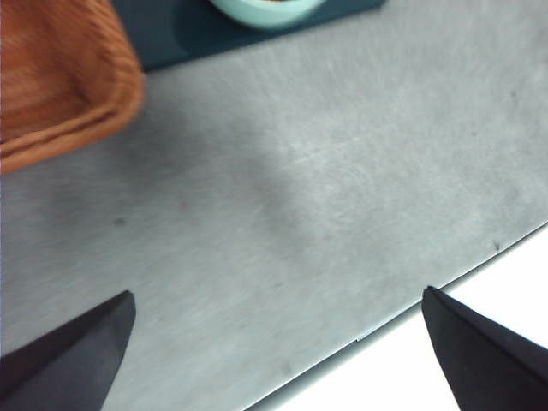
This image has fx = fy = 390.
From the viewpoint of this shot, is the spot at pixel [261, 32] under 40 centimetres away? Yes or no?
yes
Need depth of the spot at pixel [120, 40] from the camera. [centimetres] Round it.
Maybe 23 centimetres.
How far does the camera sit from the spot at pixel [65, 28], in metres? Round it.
0.26 metres or so.
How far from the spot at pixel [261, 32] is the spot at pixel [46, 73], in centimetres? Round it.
Around 17 centimetres, point to point.
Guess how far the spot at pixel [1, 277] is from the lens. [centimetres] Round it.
Somewhere near 24 centimetres.
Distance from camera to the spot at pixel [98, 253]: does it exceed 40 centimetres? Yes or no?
no
